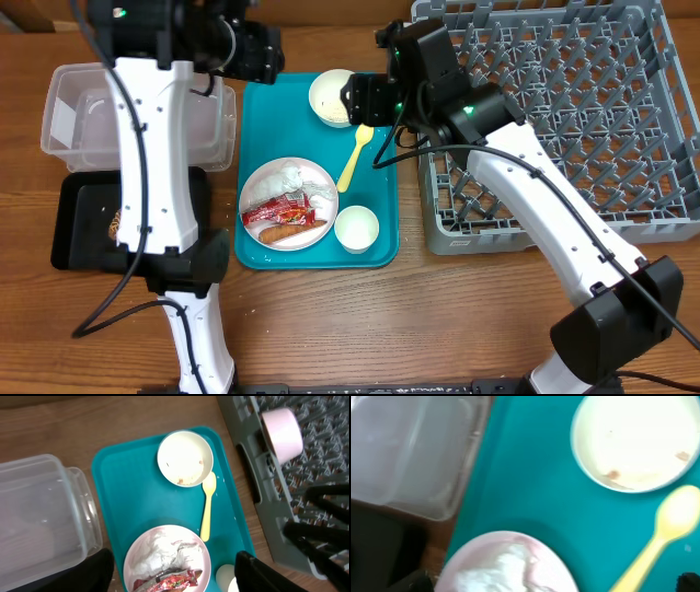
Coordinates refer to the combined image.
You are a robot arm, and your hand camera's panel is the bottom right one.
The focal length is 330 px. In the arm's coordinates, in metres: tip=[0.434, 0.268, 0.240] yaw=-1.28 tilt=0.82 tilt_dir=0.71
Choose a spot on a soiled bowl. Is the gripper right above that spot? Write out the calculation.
Soiled bowl: at (639, 429)
Going straight down, the gripper lands at: (658, 577)
Error right in the picture ≈ -0.005 m
Error up in the picture ≈ 0.144 m
Picture right, in the arm's axes = (cos(yaw), sin(yaw)) = (cos(-1.28), sin(-1.28)) = (0.287, -0.958)
Picture up, in the arm's axes = (-sin(yaw), cos(yaw)) = (0.958, 0.287)
Move = error right · picture right + error up · picture up = -0.005 · (0.287, -0.958) + 0.144 · (0.958, 0.287) = (0.137, 0.046) m
Target = tip + move = (0.434, 0.268) + (0.137, 0.046) = (0.571, 0.314) m
Distance to move = √(0.137² + 0.046²) = 0.145 m
Lined up (within 0.02 m)? 0.145 ≥ 0.02, so no
